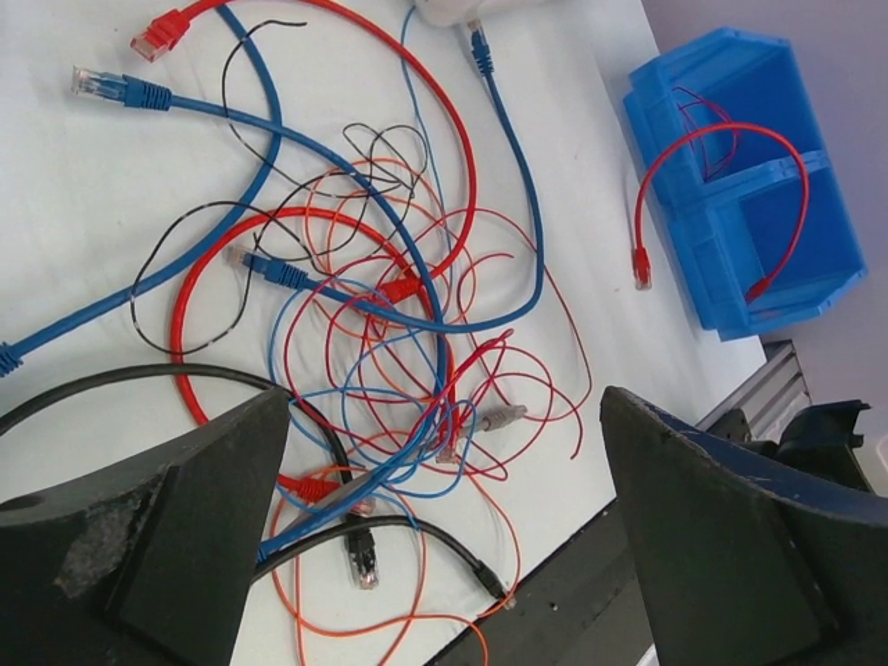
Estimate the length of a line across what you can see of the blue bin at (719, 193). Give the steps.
Actual size ≈ 30.2 cm
Opposite edges: (695, 40), (792, 323)
Size in the image = sqrt((792 - 695)^2 + (323 - 40)^2) = 299 px
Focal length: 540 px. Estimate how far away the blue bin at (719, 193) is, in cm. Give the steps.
Distance = focal length * actual size / size in the image = 540 * 30.2 / 299 = 54.5 cm
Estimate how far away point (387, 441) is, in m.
0.342
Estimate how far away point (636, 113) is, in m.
0.586
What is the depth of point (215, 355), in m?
0.288
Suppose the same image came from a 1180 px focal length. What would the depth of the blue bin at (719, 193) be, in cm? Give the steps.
Distance = focal length * actual size / size in the image = 1180 * 30.2 / 299 = 119.2 cm
